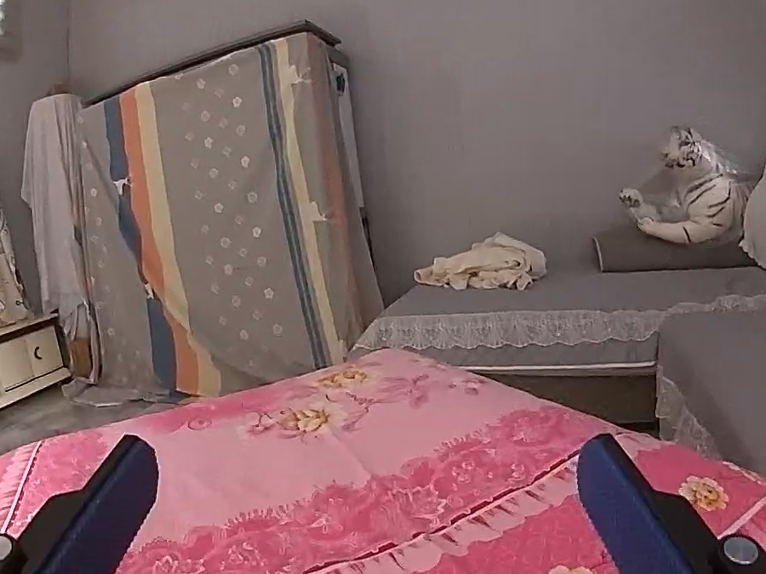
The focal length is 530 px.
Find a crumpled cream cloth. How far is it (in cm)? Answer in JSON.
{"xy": [486, 260], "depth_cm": 203.1}
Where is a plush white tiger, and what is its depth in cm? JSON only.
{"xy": [694, 201], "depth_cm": 189.7}
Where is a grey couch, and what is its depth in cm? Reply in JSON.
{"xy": [541, 298], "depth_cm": 170.8}
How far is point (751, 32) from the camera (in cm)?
180.7
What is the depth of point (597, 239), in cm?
215.5
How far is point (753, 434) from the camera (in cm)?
65.6
